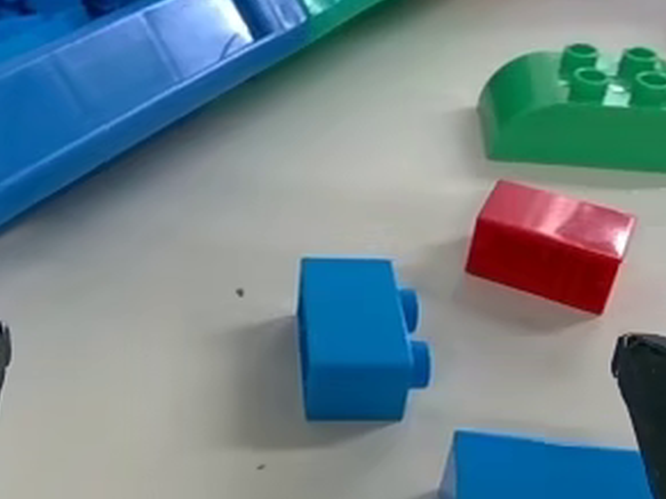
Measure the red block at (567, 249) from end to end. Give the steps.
Actual span: about 3.1 cm
Edge pixels: (477, 220), (618, 266)
Apparent span = sqrt((618 - 477)^2 + (266 - 220)^2) = 148 px
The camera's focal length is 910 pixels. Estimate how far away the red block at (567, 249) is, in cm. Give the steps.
Depth = focal length * actual span / apparent span = 910 * 3.1 / 148 = 19.1 cm
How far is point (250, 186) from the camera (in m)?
0.23
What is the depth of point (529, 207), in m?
0.20
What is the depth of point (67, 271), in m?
0.20
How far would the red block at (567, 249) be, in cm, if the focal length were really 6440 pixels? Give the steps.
Depth = focal length * actual span / apparent span = 6440 * 3.1 / 148 = 134.9 cm
